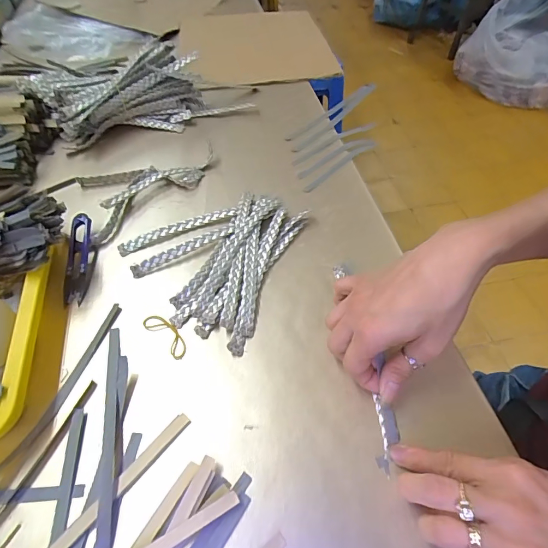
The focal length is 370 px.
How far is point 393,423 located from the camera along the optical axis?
283 millimetres

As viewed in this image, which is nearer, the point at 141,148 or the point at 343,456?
the point at 343,456

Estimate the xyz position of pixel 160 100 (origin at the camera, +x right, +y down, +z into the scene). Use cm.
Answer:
(-15.8, -24.1, 51.8)

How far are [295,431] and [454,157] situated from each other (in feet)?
5.88

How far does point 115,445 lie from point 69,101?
0.42 meters

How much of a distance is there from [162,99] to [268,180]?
0.21 m

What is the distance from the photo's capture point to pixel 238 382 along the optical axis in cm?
30.8

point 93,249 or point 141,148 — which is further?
point 141,148

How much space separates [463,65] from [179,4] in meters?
1.60

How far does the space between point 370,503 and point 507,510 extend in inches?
3.40

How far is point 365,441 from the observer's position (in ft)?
0.92

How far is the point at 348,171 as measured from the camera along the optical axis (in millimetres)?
460

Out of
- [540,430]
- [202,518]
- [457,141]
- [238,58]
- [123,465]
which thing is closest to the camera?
[202,518]

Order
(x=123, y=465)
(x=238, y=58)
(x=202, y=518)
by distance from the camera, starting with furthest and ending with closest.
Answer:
(x=238, y=58) → (x=123, y=465) → (x=202, y=518)

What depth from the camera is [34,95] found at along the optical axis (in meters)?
0.48

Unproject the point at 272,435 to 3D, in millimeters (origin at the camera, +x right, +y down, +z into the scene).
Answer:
(-1, 122, 282)

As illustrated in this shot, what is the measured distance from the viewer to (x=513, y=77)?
1746 millimetres

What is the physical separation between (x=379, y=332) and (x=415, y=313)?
27 millimetres

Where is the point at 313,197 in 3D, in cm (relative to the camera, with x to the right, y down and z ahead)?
(4.6, -8.9, 43.7)

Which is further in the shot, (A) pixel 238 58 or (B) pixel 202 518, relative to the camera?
(A) pixel 238 58

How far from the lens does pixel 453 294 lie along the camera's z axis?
0.24 meters

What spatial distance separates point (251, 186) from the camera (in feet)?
1.48

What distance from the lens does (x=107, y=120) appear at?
1.667 feet
